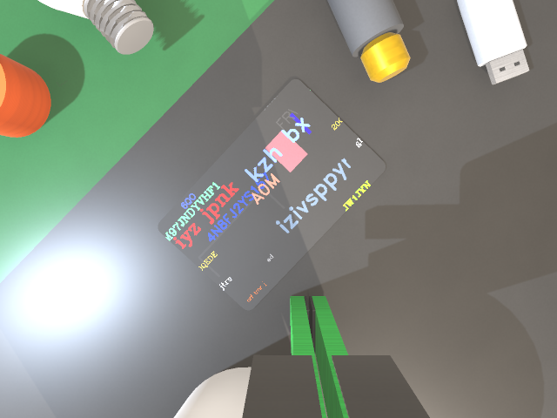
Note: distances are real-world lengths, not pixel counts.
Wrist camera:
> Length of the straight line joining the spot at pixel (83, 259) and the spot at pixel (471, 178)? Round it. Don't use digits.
Seventeen centimetres.
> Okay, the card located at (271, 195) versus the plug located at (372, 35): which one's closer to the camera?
The plug.
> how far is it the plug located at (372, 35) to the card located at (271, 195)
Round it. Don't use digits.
Seven centimetres.
